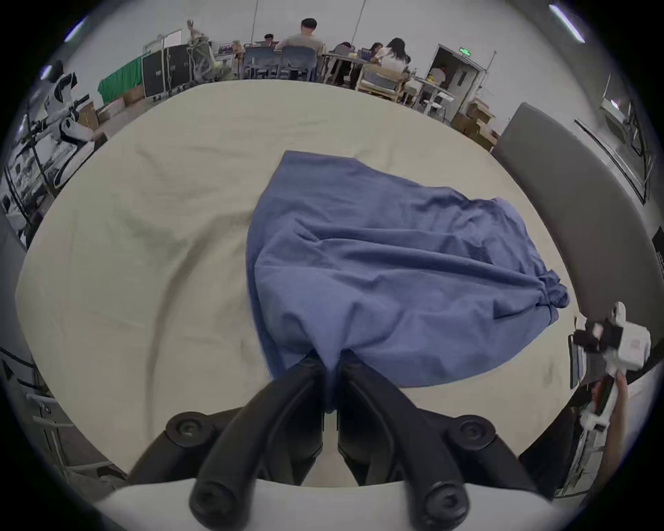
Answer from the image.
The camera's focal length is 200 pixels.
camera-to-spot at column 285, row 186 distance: 9.9in.
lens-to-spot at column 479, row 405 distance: 5.9in.
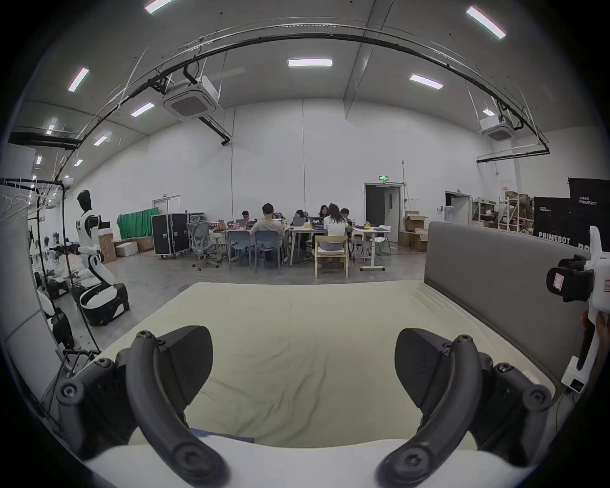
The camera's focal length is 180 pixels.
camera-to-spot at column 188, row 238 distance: 198.4in.
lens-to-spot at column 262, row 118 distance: 214.8in.
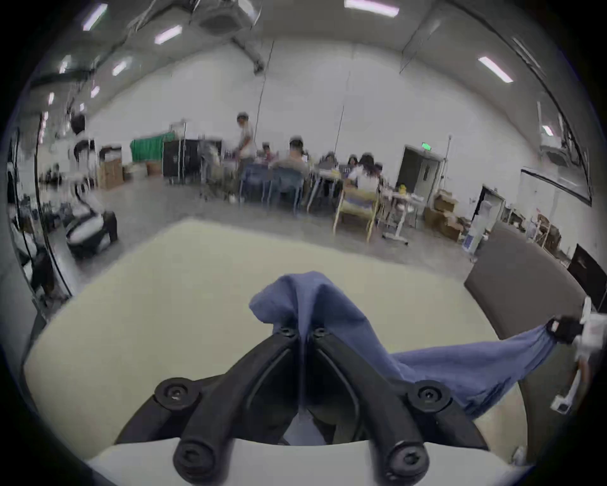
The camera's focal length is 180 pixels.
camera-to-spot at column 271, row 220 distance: 102.7in.
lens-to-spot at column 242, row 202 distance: 124.3in.
